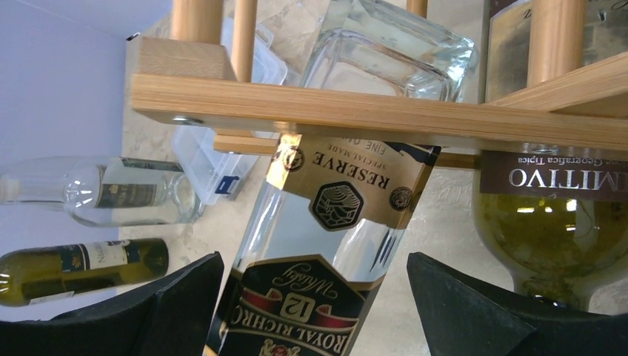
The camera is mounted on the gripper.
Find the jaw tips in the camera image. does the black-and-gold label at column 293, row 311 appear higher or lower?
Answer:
Lower.
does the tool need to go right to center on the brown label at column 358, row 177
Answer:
Yes.
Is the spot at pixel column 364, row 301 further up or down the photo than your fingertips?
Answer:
Down.
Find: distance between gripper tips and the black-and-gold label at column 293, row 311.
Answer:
0.026m.
